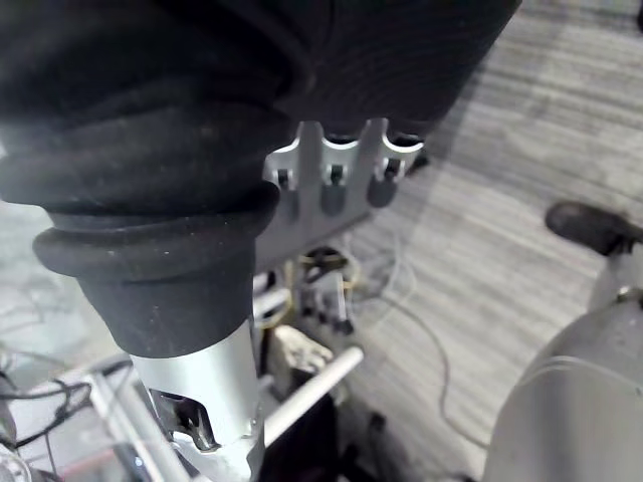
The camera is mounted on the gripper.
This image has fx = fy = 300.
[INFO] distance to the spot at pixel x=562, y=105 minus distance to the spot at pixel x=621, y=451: 30.4 cm
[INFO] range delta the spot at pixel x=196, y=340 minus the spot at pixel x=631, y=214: -40.8 cm
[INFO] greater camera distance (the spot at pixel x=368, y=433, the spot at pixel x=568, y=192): the spot at pixel x=368, y=433
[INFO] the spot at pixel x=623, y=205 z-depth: 47.5 cm
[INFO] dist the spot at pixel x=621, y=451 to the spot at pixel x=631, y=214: 47.3 cm
